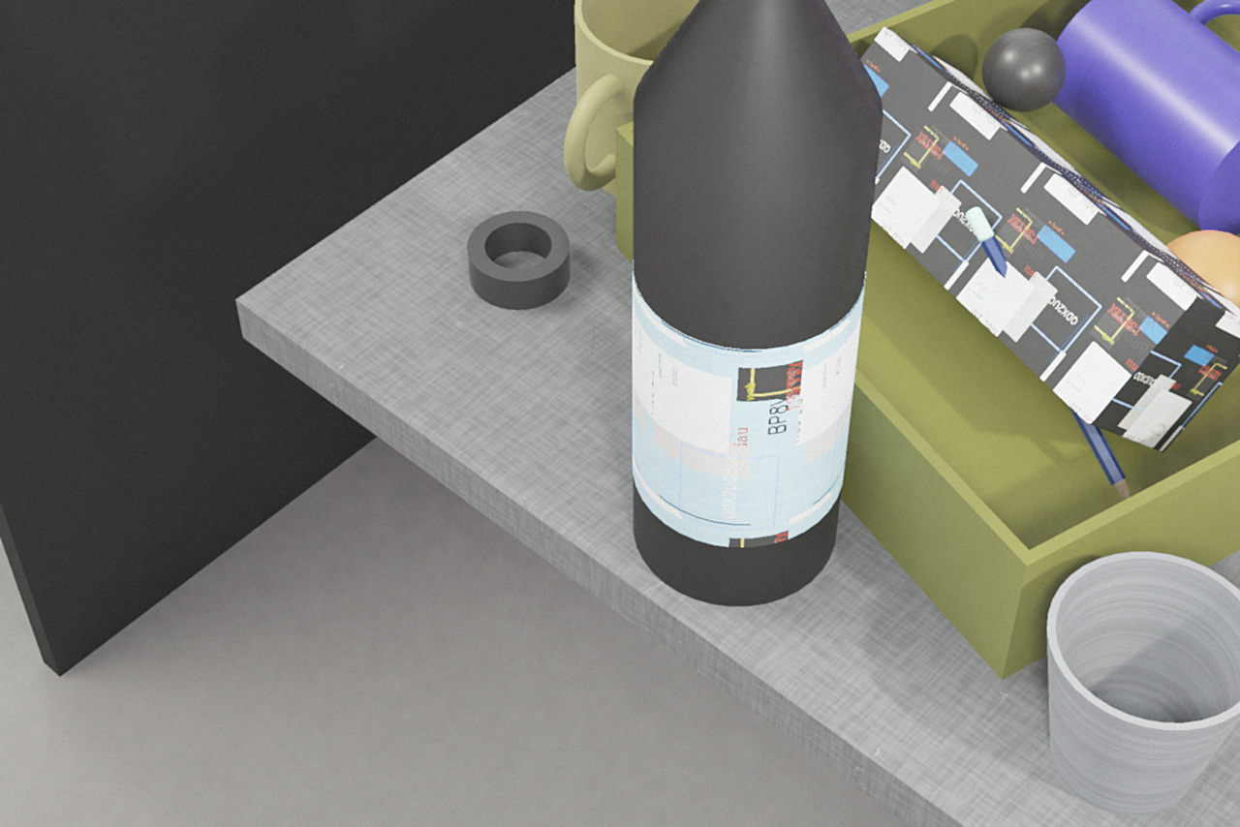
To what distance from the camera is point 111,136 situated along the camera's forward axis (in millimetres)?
1358

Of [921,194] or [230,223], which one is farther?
[230,223]

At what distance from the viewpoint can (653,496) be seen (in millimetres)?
873

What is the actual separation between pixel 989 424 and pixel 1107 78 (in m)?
0.195

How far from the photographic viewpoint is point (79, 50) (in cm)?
130.1

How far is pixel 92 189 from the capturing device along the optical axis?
1.370 meters

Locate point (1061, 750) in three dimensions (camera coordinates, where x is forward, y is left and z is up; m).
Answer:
(0.825, -0.169, -0.130)

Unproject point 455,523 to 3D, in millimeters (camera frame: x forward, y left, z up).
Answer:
(1706, 130, -87)

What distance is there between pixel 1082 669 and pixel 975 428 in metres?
0.150

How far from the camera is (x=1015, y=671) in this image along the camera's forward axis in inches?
34.43

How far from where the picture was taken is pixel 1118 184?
1.069 metres

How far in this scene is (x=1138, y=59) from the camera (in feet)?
3.372

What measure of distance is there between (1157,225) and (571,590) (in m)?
0.719

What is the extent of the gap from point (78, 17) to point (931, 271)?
0.595 m

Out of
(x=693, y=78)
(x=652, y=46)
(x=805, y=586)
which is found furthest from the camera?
(x=652, y=46)

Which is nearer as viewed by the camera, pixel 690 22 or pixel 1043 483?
pixel 690 22

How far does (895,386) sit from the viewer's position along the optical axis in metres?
0.978
